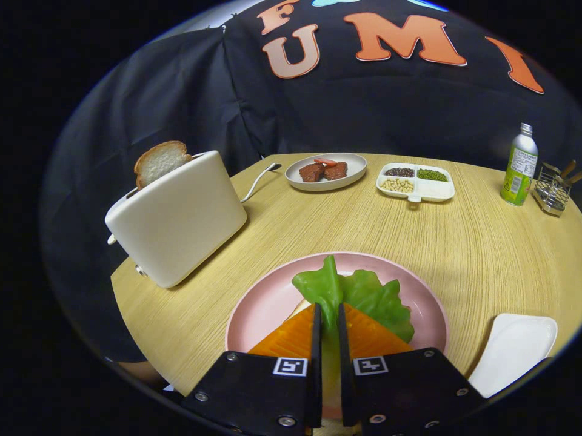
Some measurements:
Q1. quick check: the pink plate near column 256, row 306 or the white toaster near column 177, row 221 closer to cam? Use a full sentence.
A1. Of the pink plate near column 256, row 306 and the white toaster near column 177, row 221, the shallower in depth is the pink plate.

Q2. quick check: the spot at column 301, row 95 or the round wooden table near column 468, row 242 closer to cam? Use a full sentence.
A2. Of the spot at column 301, row 95 and the round wooden table near column 468, row 242, the shallower in depth is the round wooden table near column 468, row 242.

Q3. quick check: the spot at column 330, row 99 or the spot at column 421, row 95 closer to cam? Use a full sentence.
A3. Of the spot at column 330, row 99 and the spot at column 421, row 95, the shallower in depth is the spot at column 421, row 95.

Q4. quick check: the spot at column 354, row 100 or the spot at column 182, row 131 closer to cam? Use a full sentence.
A4. Of the spot at column 354, row 100 and the spot at column 182, row 131, the shallower in depth is the spot at column 354, row 100.

